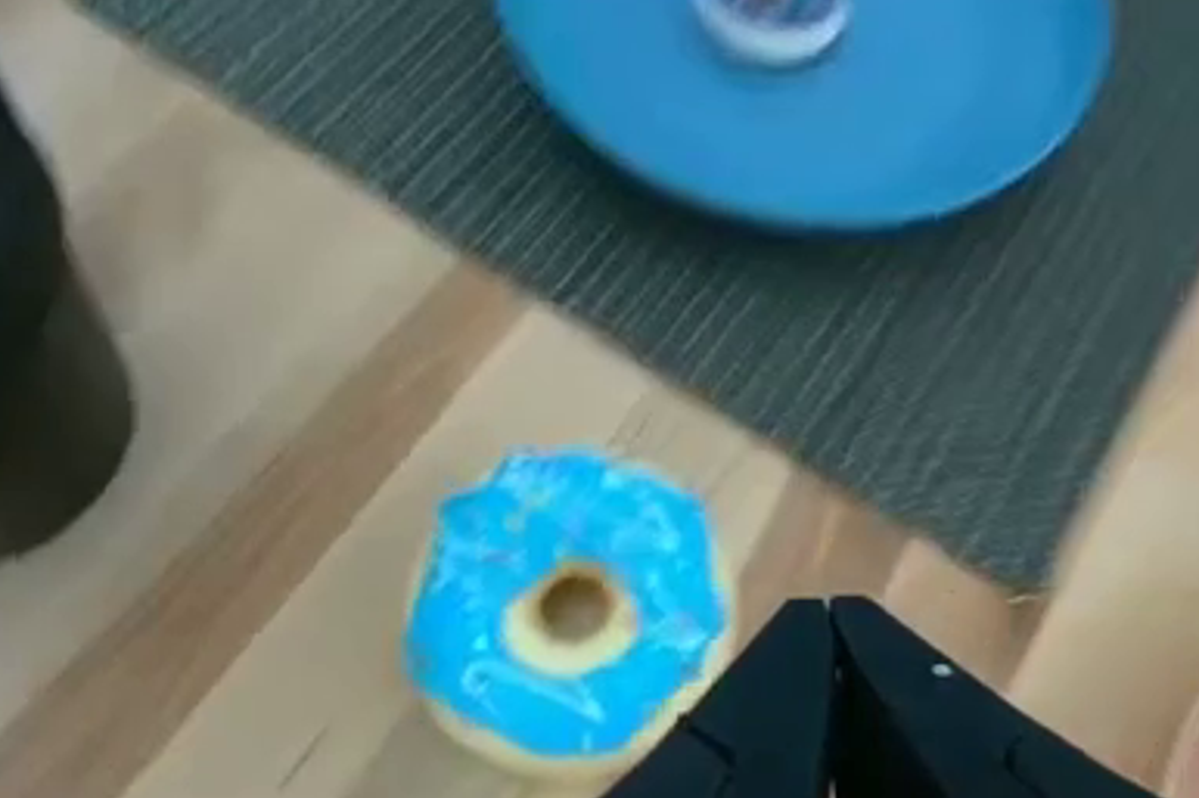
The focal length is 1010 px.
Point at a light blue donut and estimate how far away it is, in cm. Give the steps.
Location: (566, 507)
Edges: (499, 734), (633, 468)
Size in pixels = √((633 - 499)² + (734 - 468)²) = 298 px
Physical size ≈ 7.3 cm
Distance from the camera = focal length · physical size / size in pixels = 1010 · 7.3 / 298 = 24.7 cm
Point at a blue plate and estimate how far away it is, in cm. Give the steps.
Location: (865, 141)
Edges: (526, 66), (1104, 66)
Size in pixels = 1104 - 526 = 578 px
Physical size ≈ 19.1 cm
Distance from the camera = focal length · physical size / size in pixels = 1010 · 19.1 / 578 = 33.4 cm
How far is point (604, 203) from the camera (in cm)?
32.7
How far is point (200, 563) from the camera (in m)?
0.27
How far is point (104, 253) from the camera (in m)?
0.31
